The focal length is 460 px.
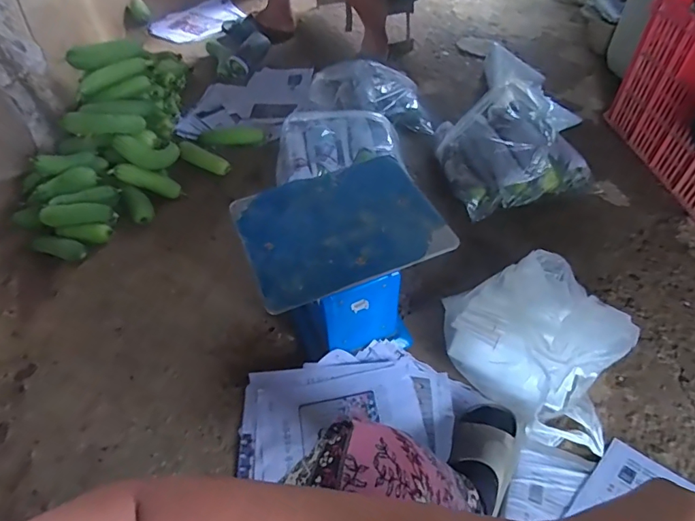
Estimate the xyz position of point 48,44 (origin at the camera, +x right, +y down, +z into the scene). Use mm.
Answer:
(-785, -568, 1214)

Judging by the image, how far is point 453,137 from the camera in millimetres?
1212

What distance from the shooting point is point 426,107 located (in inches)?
55.58

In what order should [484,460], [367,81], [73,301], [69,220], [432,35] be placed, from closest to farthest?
[484,460]
[73,301]
[69,220]
[367,81]
[432,35]

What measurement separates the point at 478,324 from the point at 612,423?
0.894 ft

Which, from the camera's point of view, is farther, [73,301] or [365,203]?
[73,301]

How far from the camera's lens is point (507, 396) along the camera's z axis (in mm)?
786

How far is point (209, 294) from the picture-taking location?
103.6cm

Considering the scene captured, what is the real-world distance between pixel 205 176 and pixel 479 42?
1.15 metres

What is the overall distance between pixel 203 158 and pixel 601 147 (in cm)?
110.0

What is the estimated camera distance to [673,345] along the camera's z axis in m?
0.89

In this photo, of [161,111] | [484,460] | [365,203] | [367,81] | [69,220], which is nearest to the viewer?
[484,460]

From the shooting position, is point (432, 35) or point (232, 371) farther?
point (432, 35)

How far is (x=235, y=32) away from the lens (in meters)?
1.77

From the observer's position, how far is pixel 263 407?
2.681ft

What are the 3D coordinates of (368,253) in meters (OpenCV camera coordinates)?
(0.031, -0.011, 0.684)

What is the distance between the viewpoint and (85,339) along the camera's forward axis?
0.92 m

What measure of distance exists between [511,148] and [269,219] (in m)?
0.64

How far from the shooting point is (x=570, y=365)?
2.240 ft

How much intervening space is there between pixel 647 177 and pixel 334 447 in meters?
1.23

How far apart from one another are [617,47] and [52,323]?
1766 mm

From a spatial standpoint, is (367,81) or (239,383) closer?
(239,383)

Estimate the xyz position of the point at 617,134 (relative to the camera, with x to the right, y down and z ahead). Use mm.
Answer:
(759, -356, 1300)
